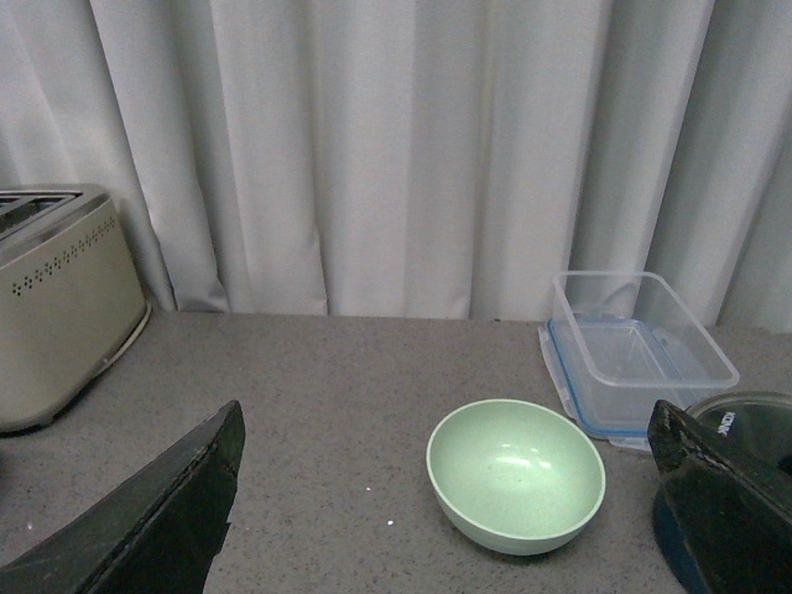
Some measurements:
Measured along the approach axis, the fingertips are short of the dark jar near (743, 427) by 214 mm.
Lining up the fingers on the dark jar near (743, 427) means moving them 269 mm to the right and 213 mm down.
